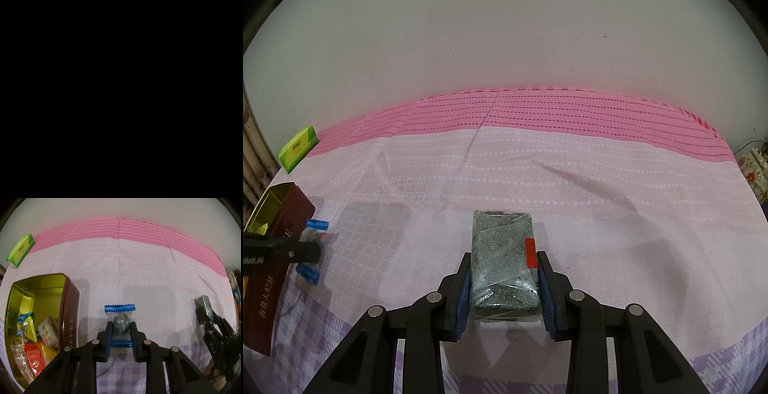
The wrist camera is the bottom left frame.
Out of the point at column 86, row 248 and the open brown tin at pixel column 70, row 312, the one further from the camera is the point at column 86, row 248.
The point at column 157, row 266 lies at roughly 18 cm from the camera.
For the point at column 130, row 247 versus the point at column 56, row 334, closer to the camera is the point at column 56, row 334.
Measured in 3D, the distance from the point at column 120, row 227 to the open brown tin at pixel column 70, row 312 is 26 cm.
Going straight from the point at column 115, row 240 to the point at column 162, row 272 covers 14 cm.
